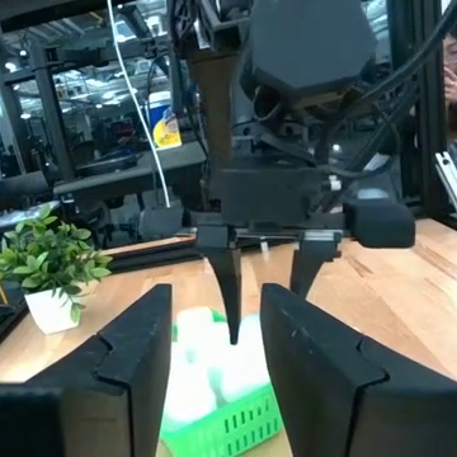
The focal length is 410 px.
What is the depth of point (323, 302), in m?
0.525
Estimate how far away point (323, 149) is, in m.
0.261
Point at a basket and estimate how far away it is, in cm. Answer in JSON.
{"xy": [238, 427], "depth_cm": 30.0}
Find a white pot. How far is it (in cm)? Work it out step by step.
Pixel: (55, 312)
Edges: (32, 315), (76, 306)
Apparent size = √((76 - 32)² + (315 - 306)²) = 45 px
Real size ≈ 6.6 cm
Distance from the camera = focal length × real size / apparent size = 410 × 6.6 / 45 = 60.1 cm
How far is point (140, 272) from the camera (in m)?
0.785
